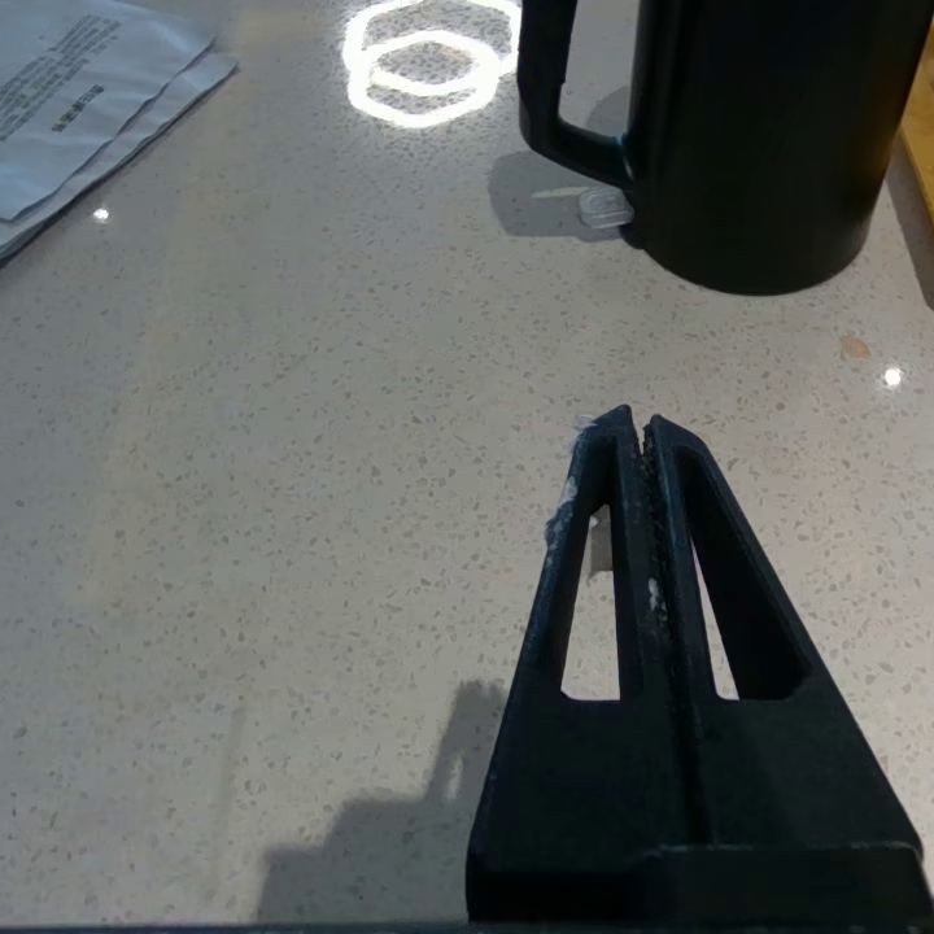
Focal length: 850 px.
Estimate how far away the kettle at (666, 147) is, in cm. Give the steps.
Actual size ≈ 16.5 cm
Edge pixels: (531, 147), (891, 147)
Size in the image = 891 - 531 = 360 px
Depth = focal length · actual size / size in the image = 850 · 16.5 / 360 = 39.0 cm
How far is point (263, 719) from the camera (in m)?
0.318
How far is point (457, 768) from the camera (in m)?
0.309
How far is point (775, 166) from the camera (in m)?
0.371
